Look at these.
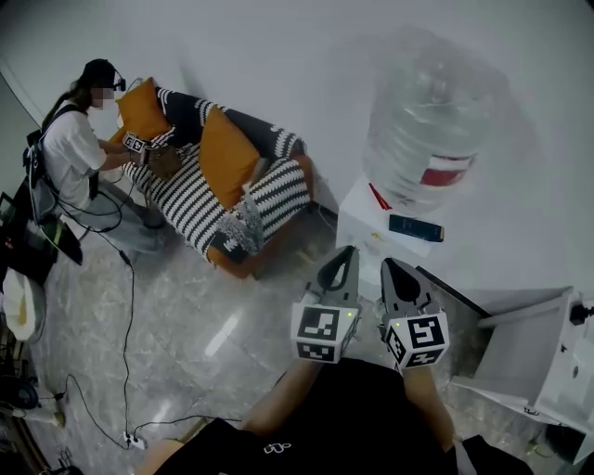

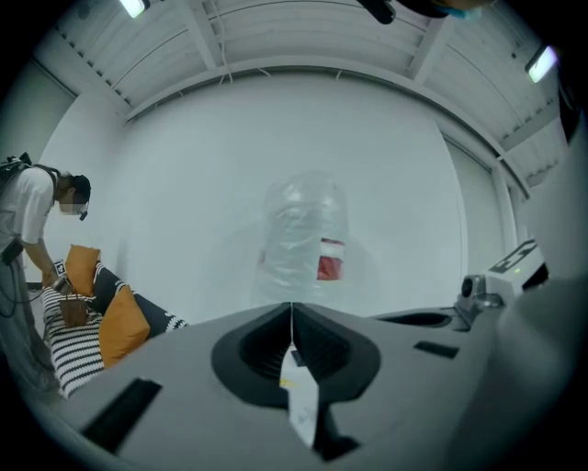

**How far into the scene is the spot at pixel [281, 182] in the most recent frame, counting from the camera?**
363 mm

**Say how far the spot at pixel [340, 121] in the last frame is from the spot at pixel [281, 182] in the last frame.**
758 mm

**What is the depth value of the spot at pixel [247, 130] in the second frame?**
745 mm

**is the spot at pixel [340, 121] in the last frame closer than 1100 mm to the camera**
Yes

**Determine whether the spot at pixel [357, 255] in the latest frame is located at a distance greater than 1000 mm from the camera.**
No

